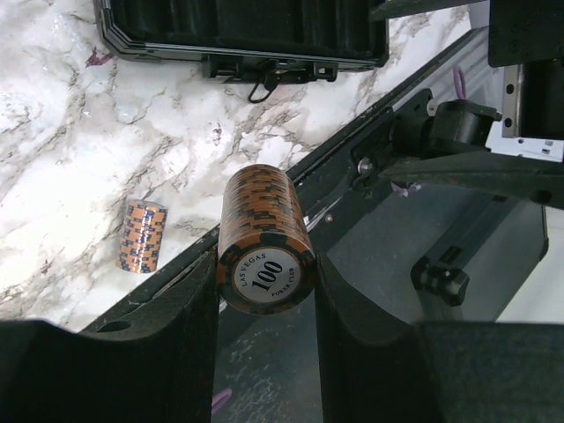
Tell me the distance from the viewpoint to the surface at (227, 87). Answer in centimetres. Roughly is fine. The surface at (227, 87) is at a depth of 39 cm.
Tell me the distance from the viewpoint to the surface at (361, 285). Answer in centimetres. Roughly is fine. The surface at (361, 285) is at a depth of 60 cm.
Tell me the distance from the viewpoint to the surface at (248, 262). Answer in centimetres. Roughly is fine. The surface at (248, 262) is at a depth of 13 cm.
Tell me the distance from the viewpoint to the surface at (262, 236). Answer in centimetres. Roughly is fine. The surface at (262, 236) is at a depth of 13 cm.
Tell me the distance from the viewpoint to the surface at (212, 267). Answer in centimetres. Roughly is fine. The surface at (212, 267) is at a depth of 12 cm.
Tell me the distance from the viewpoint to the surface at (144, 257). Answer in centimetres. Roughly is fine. The surface at (144, 257) is at a depth of 34 cm.
